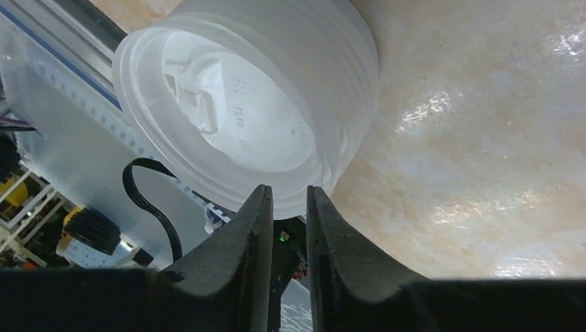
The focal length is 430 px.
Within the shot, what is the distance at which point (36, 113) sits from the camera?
459 mm

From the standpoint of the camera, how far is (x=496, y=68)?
14.8cm

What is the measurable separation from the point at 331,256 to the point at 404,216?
0.177m

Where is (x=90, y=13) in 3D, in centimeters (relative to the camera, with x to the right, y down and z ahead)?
(-13.3, -10.1, 27.1)

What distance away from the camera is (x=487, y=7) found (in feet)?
0.435

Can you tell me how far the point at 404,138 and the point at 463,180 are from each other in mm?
34

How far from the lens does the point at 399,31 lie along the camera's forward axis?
0.156 meters

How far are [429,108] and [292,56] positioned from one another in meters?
0.072

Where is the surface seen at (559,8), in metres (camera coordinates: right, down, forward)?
(0.078, -0.046, 0.122)

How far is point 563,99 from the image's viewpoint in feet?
0.473

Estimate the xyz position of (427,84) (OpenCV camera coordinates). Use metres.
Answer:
(0.054, -0.033, 0.169)

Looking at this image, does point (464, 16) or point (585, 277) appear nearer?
point (464, 16)

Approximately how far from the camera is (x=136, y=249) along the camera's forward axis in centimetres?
75.2

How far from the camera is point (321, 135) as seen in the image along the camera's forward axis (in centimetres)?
14.7

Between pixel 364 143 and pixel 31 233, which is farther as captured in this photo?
pixel 31 233

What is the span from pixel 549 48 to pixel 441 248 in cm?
15.4

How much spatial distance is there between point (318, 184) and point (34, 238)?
4.385 meters

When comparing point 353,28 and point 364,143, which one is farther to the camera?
point 364,143

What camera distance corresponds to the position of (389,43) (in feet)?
0.534

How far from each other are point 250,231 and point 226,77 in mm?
76

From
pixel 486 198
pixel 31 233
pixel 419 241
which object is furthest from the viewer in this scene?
pixel 31 233

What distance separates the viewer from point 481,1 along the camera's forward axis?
0.433 ft

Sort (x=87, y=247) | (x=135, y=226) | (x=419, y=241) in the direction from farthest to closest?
(x=87, y=247) → (x=135, y=226) → (x=419, y=241)
